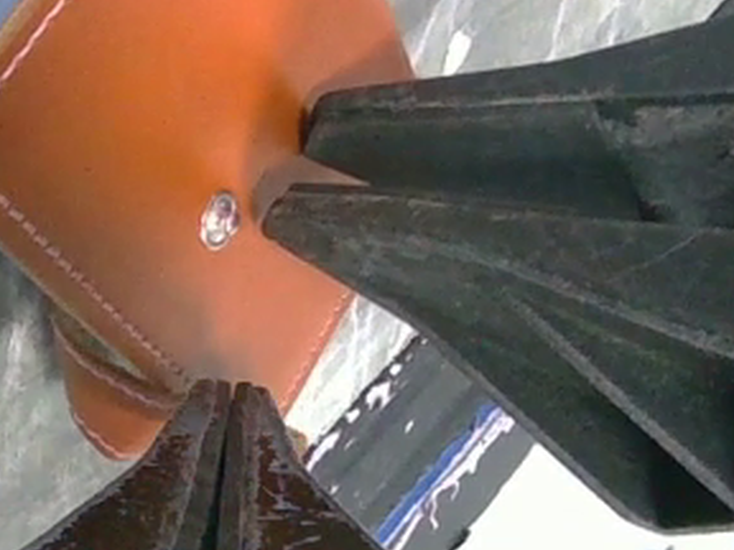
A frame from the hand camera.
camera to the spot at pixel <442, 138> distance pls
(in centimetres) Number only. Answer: 14.9
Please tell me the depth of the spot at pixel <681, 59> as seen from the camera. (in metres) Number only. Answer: 0.131
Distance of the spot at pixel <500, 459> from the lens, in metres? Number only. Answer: 0.341
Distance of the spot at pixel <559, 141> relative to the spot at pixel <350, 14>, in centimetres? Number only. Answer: 4.0
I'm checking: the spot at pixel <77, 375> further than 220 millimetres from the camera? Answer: nope
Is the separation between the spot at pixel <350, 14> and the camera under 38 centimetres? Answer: yep
